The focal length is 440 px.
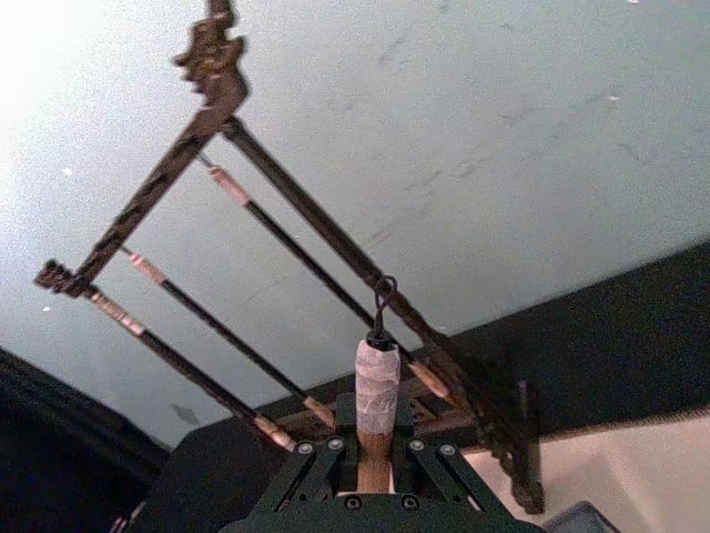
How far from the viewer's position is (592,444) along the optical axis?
12.28 inches

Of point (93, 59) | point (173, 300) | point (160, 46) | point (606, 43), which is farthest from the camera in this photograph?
point (173, 300)

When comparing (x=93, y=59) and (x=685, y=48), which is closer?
(x=685, y=48)

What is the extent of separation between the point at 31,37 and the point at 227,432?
2.103ft

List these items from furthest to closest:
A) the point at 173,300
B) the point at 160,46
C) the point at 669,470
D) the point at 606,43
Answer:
the point at 173,300 → the point at 160,46 → the point at 606,43 → the point at 669,470

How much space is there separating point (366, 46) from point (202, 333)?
49.1 centimetres

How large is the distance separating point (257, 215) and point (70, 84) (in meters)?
0.332

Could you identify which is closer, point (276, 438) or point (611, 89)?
point (611, 89)

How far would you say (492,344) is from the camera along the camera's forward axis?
461 millimetres

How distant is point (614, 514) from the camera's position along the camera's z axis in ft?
0.897

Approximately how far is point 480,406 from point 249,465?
46.0 centimetres

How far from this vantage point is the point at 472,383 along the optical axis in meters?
0.305

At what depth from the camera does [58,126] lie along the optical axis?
0.477m

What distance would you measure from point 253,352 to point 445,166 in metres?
0.230

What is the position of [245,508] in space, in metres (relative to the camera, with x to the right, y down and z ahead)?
(-0.143, 0.322, 0.578)

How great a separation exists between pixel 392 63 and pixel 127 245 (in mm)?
430

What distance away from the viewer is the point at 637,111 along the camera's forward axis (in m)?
0.320

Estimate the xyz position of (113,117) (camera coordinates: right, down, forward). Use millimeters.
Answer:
(-248, -155, 449)

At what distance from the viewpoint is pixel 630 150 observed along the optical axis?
338 mm

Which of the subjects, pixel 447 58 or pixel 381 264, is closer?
pixel 447 58

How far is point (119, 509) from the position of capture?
0.906 metres

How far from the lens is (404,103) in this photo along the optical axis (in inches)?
14.22

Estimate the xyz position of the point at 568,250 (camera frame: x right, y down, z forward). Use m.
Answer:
(0.203, -0.016, 0.410)
